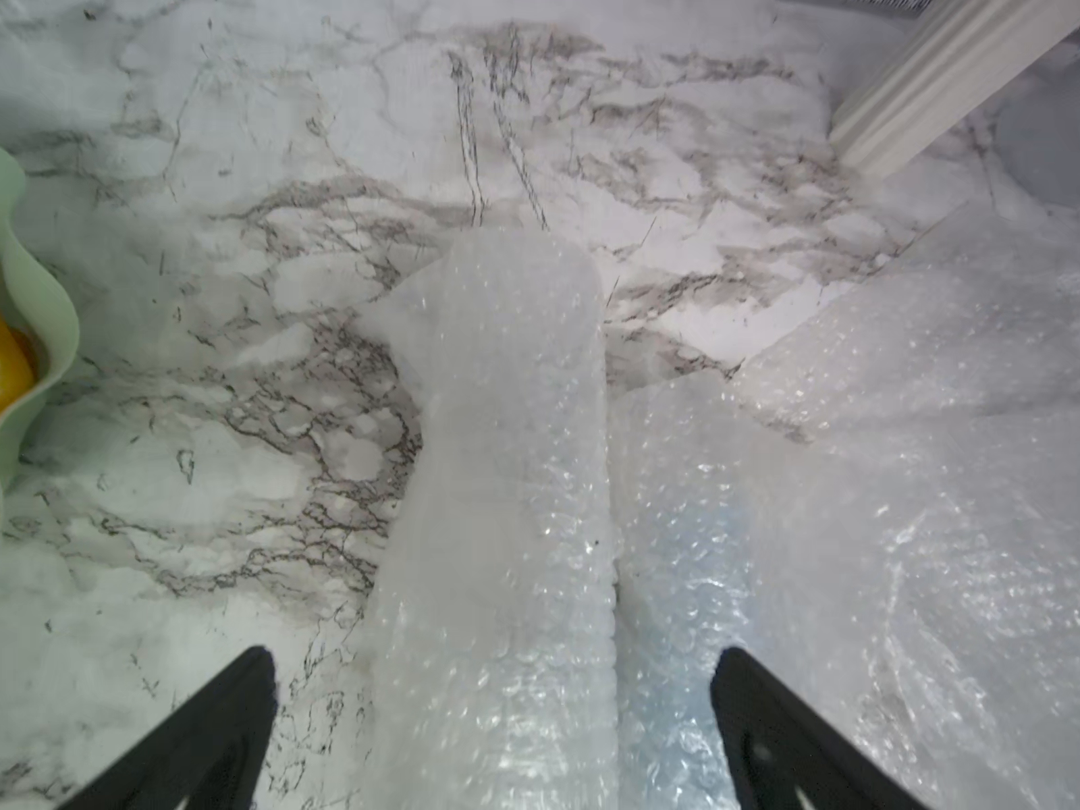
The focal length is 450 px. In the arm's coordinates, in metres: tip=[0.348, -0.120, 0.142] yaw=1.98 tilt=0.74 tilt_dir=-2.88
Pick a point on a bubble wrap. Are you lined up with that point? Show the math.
Bubble wrap: pixel (492, 603)
Going straight down, the gripper lands at: (465, 625)
Gap right in the picture: about 0.008 m
Gap up in the picture: about 0.006 m
Picture right, in the arm's axes = (cos(yaw), sin(yaw)) = (cos(1.98), sin(1.98)) = (-0.398, 0.917)
Picture up, in the arm's axes = (-sin(yaw), cos(yaw)) = (-0.917, -0.398)
Move = gap right * picture right + gap up * picture up = 0.008 * (-0.398, 0.917) + 0.006 * (-0.917, -0.398) = (-0.009, 0.005) m
Target = tip + move = (0.348, -0.120) + (-0.009, 0.005) = (0.339, -0.115) m
Length of the move = sqrt((-0.009)^2 + 0.005^2) = 0.010 m
Lined up (within 0.02 m)? 0.010 < 0.02, so yes
